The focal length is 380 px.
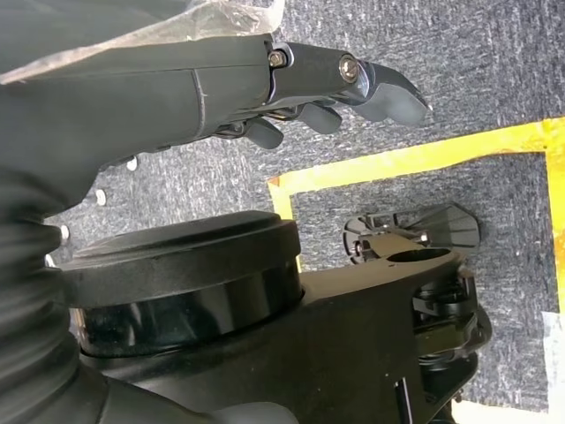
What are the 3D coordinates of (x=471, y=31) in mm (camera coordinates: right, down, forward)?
(289, -276, 553)

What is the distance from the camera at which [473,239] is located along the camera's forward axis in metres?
0.582

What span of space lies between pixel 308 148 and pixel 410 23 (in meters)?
0.292

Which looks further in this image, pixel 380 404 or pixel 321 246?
pixel 321 246

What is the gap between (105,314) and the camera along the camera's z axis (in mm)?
152

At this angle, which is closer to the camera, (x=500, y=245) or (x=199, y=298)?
(x=199, y=298)

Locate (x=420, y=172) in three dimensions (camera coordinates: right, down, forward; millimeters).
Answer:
(236, -67, 632)

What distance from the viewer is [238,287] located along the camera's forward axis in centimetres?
15.6

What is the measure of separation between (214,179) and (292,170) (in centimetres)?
23.9

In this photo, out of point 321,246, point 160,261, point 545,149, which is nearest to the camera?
point 160,261

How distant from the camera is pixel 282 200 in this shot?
836 millimetres

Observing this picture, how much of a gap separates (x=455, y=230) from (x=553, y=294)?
0.549ft

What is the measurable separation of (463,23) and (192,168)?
0.687 meters

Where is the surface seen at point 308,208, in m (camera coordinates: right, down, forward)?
(0.056, -0.008, 0.793)

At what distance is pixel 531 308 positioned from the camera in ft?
1.815

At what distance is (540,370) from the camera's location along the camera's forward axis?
1.833 feet

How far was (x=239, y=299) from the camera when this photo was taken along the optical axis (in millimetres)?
156

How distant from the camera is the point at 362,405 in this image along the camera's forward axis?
180 millimetres

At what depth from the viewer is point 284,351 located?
16.0 centimetres

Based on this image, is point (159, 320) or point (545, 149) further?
point (545, 149)

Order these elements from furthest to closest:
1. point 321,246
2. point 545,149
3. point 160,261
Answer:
point 321,246 > point 545,149 > point 160,261

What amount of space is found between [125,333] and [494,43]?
0.615 m

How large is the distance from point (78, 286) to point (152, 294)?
30 mm
